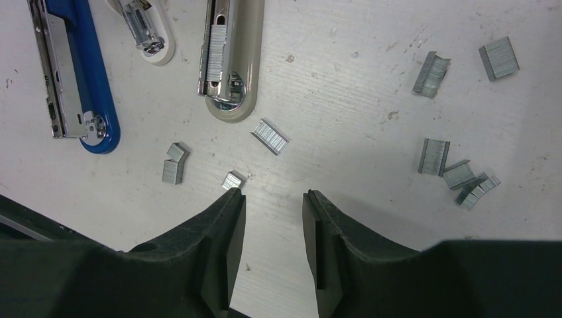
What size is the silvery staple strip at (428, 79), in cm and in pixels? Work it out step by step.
Physical size ≈ 2.5 cm
Edge pixels: (422, 95), (439, 57)
Size in the image = sqrt((439 - 422)^2 + (95 - 57)^2) = 42 px
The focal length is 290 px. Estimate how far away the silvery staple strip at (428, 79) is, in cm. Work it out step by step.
Distance = focal length * physical size / size in the image = 290 * 2.5 / 42 = 17.3 cm
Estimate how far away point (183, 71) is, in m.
0.218
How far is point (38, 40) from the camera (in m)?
0.210
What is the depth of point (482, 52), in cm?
16.6
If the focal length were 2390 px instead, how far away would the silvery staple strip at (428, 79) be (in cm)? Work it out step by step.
Distance = focal length * physical size / size in the image = 2390 * 2.5 / 42 = 142.3 cm
